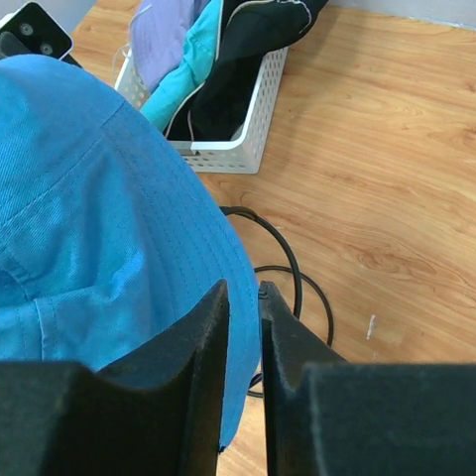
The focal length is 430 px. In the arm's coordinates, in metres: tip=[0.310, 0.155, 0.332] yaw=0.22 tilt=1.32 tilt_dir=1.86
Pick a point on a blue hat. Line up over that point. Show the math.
Blue hat: pixel (43, 240)
Spot straight below the gripper: (338, 388)
Error right in the picture ≈ -0.074 m
Error up in the picture ≈ 0.019 m
Picture right, in the arm's axes = (cos(yaw), sin(yaw)) = (cos(0.22), sin(0.22)) = (0.976, 0.218)
Picture up, in the arm's axes = (-sin(yaw), cos(yaw)) = (-0.218, 0.976)
Move = error right · picture right + error up · picture up = -0.074 · (0.976, 0.218) + 0.019 · (-0.218, 0.976) = (-0.076, 0.002) m
Target = tip + move = (0.310, 0.155) + (-0.076, 0.002) = (0.234, 0.157) m
Length of the move = √((-0.076)² + 0.002²) = 0.076 m
Lined up already (within 0.02 m)? 0.076 ≥ 0.02, so no
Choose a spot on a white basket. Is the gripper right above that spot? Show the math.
White basket: pixel (227, 158)
Spot straight below the gripper: (338, 388)
Error right in the picture ≈ -0.110 m
Error up in the picture ≈ 0.260 m
Picture right, in the arm's axes = (cos(yaw), sin(yaw)) = (cos(0.22), sin(0.22)) = (0.976, 0.218)
Picture up, in the arm's axes = (-sin(yaw), cos(yaw)) = (-0.218, 0.976)
Move = error right · picture right + error up · picture up = -0.110 · (0.976, 0.218) + 0.260 · (-0.218, 0.976) = (-0.164, 0.230) m
Target = tip + move = (0.310, 0.155) + (-0.164, 0.230) = (0.146, 0.385) m
Length of the move = √((-0.164)² + 0.230²) = 0.282 m
Lined up (within 0.02 m)? 0.282 ≥ 0.02, so no
